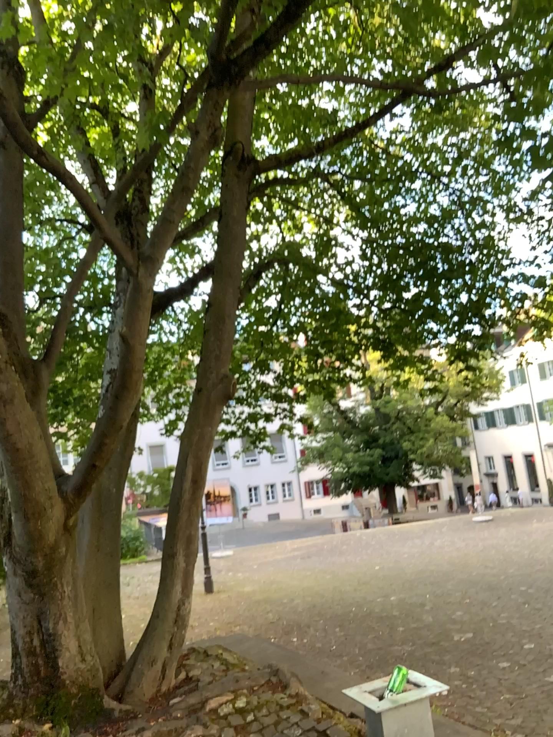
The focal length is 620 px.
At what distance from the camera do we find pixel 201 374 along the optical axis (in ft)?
14.4

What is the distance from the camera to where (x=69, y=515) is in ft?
12.2

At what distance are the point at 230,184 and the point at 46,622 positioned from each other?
10.4ft

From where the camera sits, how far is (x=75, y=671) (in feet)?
12.8

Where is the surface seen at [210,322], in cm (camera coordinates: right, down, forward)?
(-46, -27, 441)

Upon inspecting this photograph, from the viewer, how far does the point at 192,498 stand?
174 inches

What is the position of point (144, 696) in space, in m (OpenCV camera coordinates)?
(-0.83, 2.12, 3.88)

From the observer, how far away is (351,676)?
4402mm

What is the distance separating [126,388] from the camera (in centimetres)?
342

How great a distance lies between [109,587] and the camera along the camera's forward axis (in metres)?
4.48

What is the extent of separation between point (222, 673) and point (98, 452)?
1782 millimetres

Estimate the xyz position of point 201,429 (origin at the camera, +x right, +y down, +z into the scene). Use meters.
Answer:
(-0.52, 0.49, 4.38)

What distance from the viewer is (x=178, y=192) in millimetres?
3072

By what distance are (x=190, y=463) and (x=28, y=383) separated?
1.51 m

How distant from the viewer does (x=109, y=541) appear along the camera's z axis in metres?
4.49

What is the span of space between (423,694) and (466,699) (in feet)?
5.48
